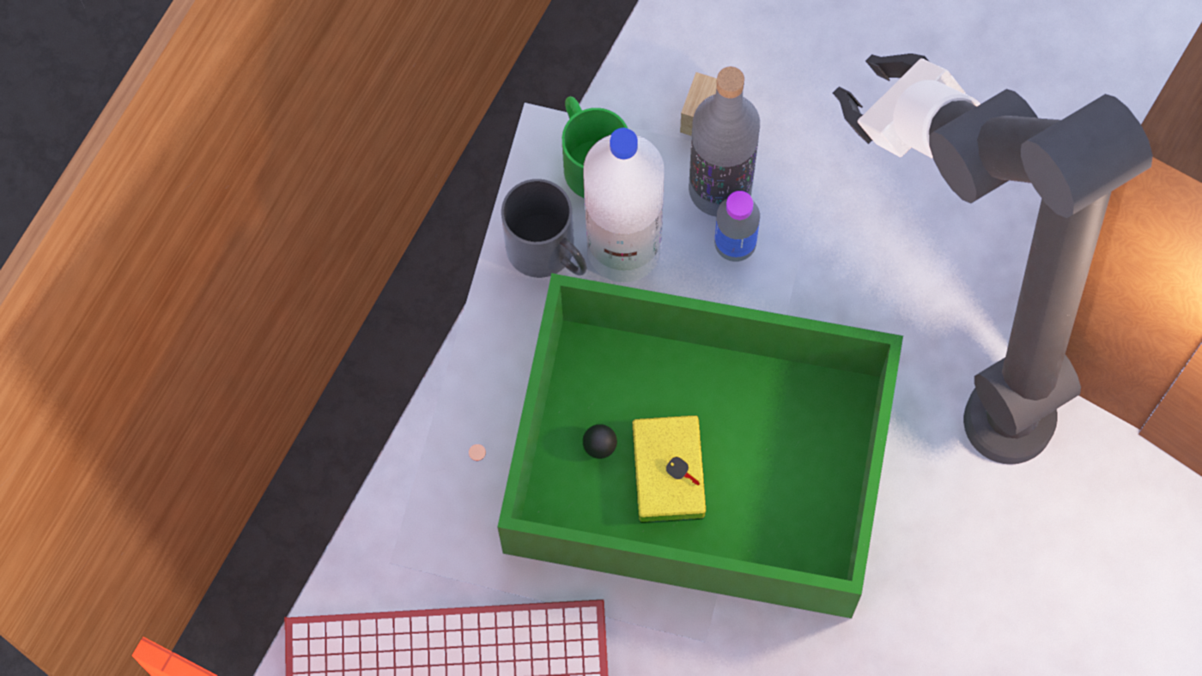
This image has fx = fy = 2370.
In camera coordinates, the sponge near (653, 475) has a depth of 2.68 meters.
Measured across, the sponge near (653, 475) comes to 0.07 meters.
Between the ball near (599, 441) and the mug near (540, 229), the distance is 0.29 meters.
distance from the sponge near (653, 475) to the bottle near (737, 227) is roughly 0.30 meters
